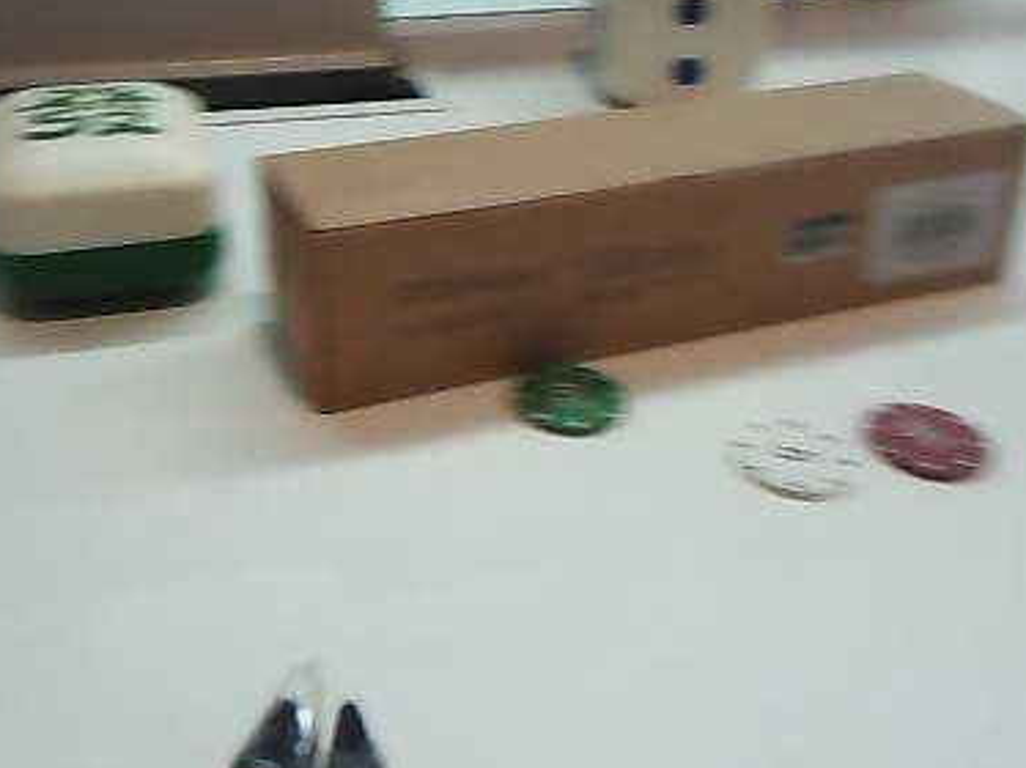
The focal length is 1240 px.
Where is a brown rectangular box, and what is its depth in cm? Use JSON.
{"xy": [448, 259], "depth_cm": 40.0}
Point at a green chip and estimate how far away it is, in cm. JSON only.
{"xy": [569, 401], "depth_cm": 41.5}
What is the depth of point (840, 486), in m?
0.380
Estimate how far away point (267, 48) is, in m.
0.712
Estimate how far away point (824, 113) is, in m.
0.476
